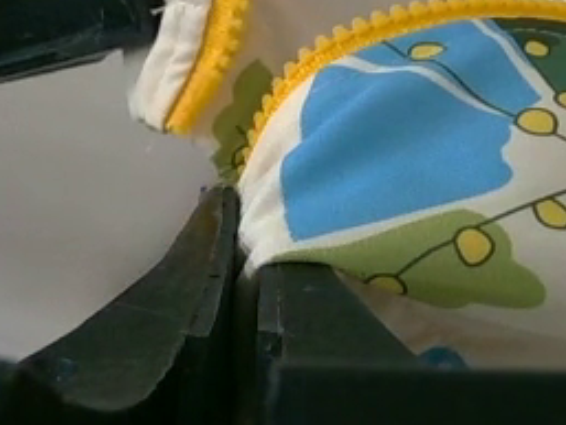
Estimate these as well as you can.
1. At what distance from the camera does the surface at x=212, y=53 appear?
15.8 cm.
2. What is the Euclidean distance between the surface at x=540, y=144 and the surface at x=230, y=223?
4.6 cm.
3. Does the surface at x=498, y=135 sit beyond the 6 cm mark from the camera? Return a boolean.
True
